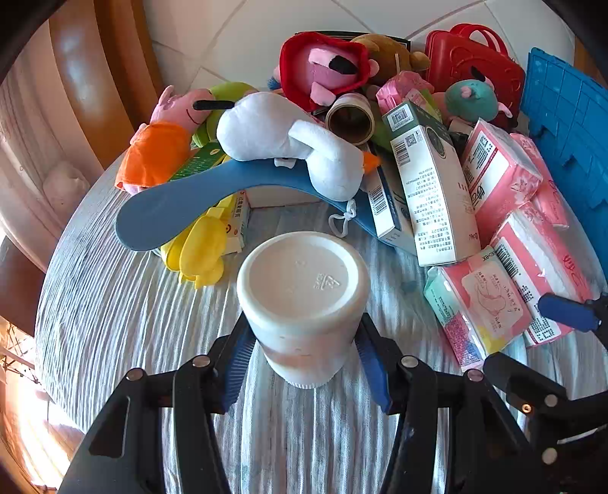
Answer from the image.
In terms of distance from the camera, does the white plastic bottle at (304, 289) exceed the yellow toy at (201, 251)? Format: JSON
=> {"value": false}
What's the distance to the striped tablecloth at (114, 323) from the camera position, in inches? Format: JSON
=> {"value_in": 7.5}
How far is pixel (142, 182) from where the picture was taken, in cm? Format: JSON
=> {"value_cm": 24.6}
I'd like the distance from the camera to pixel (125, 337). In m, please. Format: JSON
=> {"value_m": 0.182}
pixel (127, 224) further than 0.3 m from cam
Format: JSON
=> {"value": false}
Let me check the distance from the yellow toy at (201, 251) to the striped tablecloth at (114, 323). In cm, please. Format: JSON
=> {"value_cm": 15.4}
